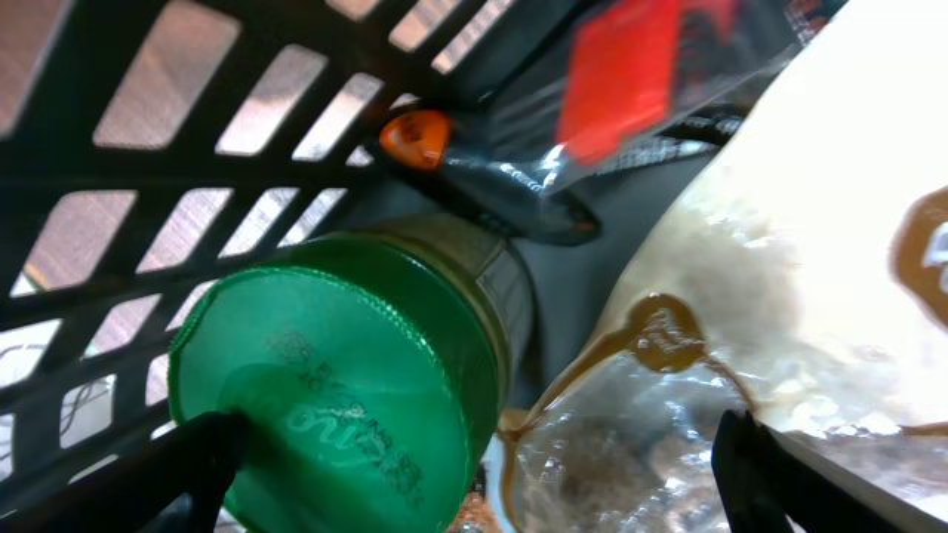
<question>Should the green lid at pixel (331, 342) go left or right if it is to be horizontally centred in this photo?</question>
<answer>right</answer>
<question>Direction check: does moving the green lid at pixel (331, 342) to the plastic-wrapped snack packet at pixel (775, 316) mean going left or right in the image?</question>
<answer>right</answer>
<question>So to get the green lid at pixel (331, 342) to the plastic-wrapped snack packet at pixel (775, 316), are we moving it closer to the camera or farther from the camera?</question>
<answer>farther</answer>
